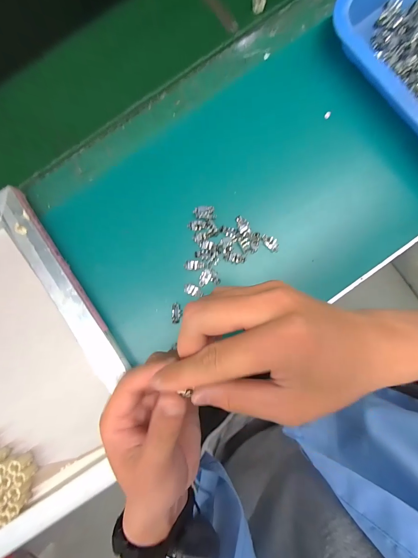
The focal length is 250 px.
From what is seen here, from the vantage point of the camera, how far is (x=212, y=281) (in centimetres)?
32.1

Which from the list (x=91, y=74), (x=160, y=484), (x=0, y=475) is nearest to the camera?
(x=160, y=484)

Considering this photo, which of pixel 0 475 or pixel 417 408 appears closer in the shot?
pixel 417 408

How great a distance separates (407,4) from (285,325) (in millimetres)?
485

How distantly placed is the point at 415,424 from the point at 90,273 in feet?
1.231

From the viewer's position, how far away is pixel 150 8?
422 millimetres

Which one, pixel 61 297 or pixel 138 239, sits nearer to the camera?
pixel 61 297

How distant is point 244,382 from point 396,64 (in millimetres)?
431

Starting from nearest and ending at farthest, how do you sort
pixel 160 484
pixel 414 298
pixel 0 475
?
pixel 160 484 → pixel 0 475 → pixel 414 298

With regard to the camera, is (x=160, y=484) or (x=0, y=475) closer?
(x=160, y=484)

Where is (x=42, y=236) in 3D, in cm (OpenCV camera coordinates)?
(-20.4, -5.1, 32.1)

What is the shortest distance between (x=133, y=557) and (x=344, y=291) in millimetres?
334

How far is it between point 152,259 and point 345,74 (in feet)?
1.174

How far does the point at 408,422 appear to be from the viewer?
8.57 inches

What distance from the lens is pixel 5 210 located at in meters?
0.321

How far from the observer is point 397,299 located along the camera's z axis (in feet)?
3.296

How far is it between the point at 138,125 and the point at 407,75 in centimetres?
35.0

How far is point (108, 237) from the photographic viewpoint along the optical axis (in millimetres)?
339

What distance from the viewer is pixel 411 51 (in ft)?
1.033

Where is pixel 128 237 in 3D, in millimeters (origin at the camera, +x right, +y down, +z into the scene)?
(-109, -55, 353)

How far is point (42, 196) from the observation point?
0.341m

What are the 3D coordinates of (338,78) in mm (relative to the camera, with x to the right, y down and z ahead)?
(173, -266, 338)

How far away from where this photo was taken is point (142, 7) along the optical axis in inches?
16.41
